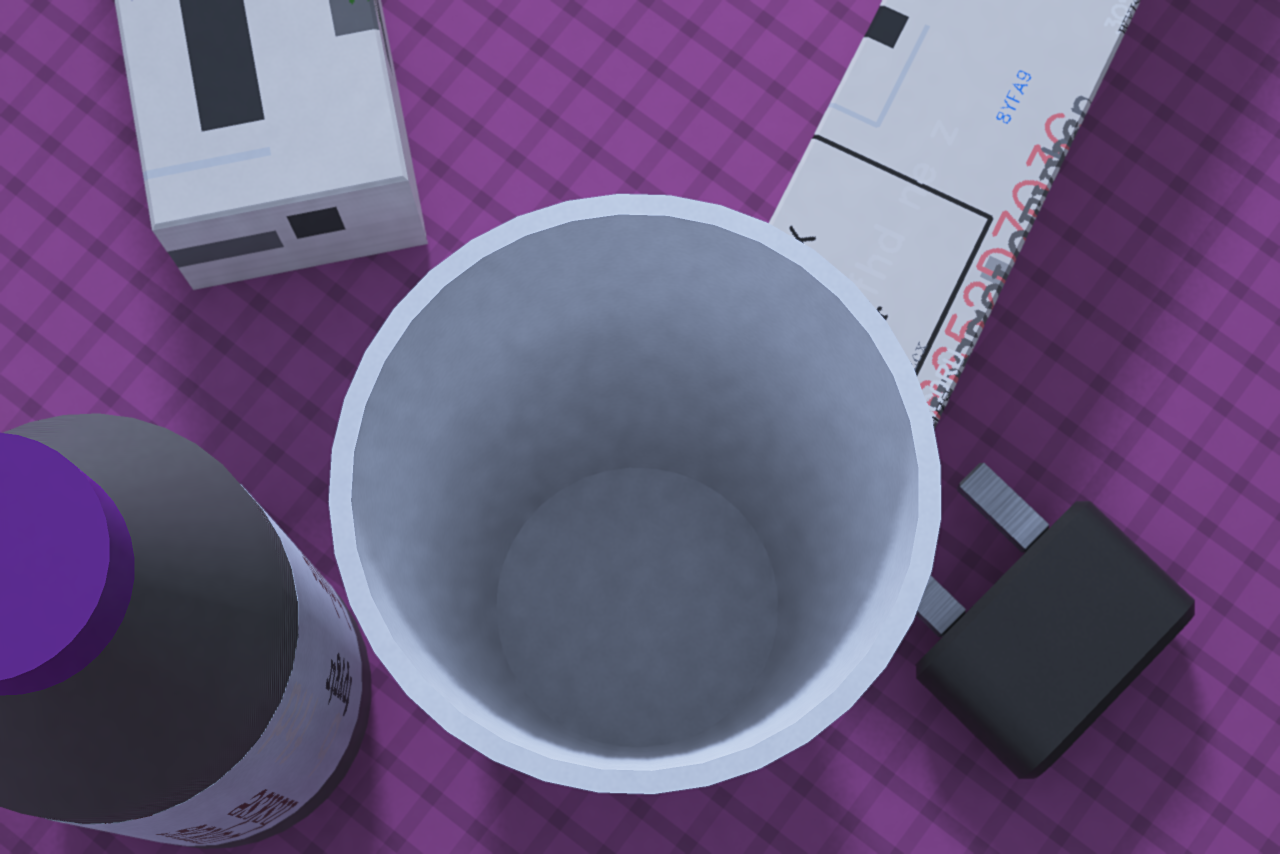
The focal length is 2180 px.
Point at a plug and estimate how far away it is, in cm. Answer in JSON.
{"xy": [1047, 629], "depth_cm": 38.4}
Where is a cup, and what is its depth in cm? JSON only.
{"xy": [635, 493], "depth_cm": 40.5}
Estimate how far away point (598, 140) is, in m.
0.425
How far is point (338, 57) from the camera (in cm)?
38.9
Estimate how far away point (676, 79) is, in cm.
42.8
